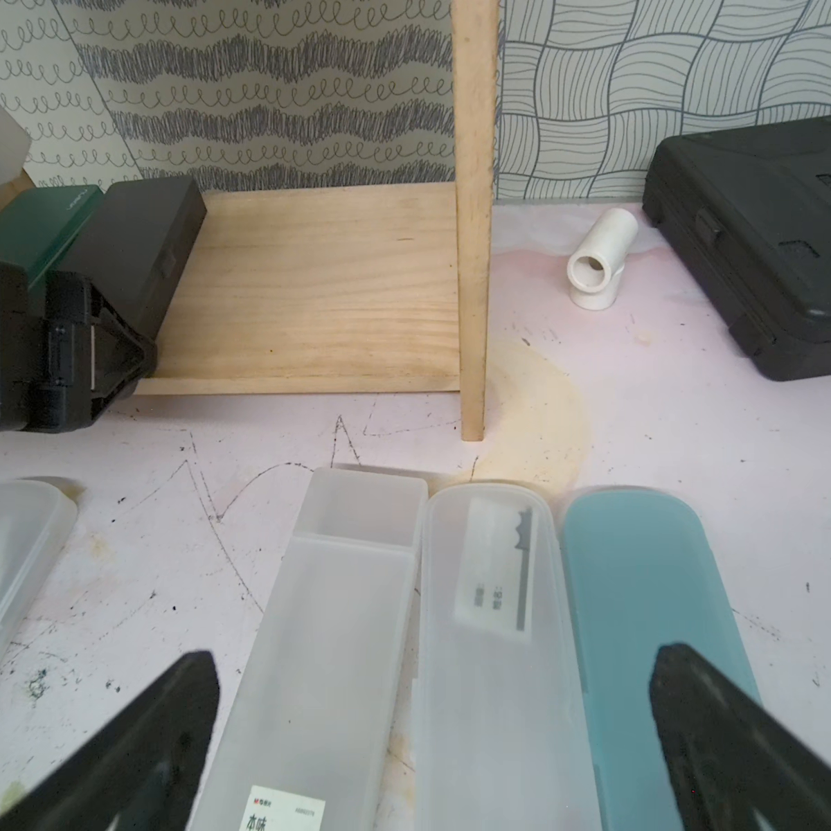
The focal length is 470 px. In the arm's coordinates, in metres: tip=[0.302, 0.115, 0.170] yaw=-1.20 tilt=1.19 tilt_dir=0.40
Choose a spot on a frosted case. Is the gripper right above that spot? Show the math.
Frosted case: pixel (491, 646)
Going straight down, the gripper lands at: (452, 764)
Error right in the picture ≈ 0.019 m
Error up in the picture ≈ 0.044 m
Picture right, in the arm's axes = (cos(yaw), sin(yaw)) = (cos(-1.20), sin(-1.20)) = (0.362, -0.932)
Picture up, in the arm's axes = (-sin(yaw), cos(yaw)) = (0.932, 0.362)
Move = error right · picture right + error up · picture up = 0.019 · (0.362, -0.932) + 0.044 · (0.932, 0.362) = (0.048, -0.002) m
Goal = tip + move = (0.302, 0.115) + (0.048, -0.002) = (0.350, 0.113) m
Length of the move = √(0.048² + (-0.002)²) = 0.048 m
Lined up (within 0.02 m)? 0.048 ≥ 0.02, so no
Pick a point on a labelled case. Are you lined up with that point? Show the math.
Labelled case: pixel (326, 646)
Going straight down, the gripper lands at: (452, 764)
Error right in the picture ≈ -0.061 m
Error up in the picture ≈ 0.043 m
Picture right, in the arm's axes = (cos(yaw), sin(yaw)) = (cos(-1.20), sin(-1.20)) = (0.362, -0.932)
Picture up, in the arm's axes = (-sin(yaw), cos(yaw)) = (0.932, 0.362)
Move = error right · picture right + error up · picture up = -0.061 · (0.362, -0.932) + 0.043 · (0.932, 0.362) = (0.018, 0.072) m
Goal = tip + move = (0.302, 0.115) + (0.018, 0.072) = (0.320, 0.187) m
Length of the move = √(0.018² + 0.072²) = 0.074 m
Lined up (within 0.02 m)? 0.074 ≥ 0.02, so no
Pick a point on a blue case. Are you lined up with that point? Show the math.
Blue case: pixel (641, 613)
Going straight down, the gripper lands at: (452, 764)
Error right in the picture ≈ 0.095 m
Error up in the picture ≈ 0.057 m
Picture right, in the arm's axes = (cos(yaw), sin(yaw)) = (cos(-1.20), sin(-1.20)) = (0.362, -0.932)
Picture up, in the arm's axes = (-sin(yaw), cos(yaw)) = (0.932, 0.362)
Move = error right · picture right + error up · picture up = 0.095 · (0.362, -0.932) + 0.057 · (0.932, 0.362) = (0.088, -0.068) m
Goal = tip + move = (0.302, 0.115) + (0.088, -0.068) = (0.390, 0.047) m
Length of the move = √(0.088² + (-0.068)²) = 0.111 m
Lined up (within 0.02 m)? 0.111 ≥ 0.02, so no
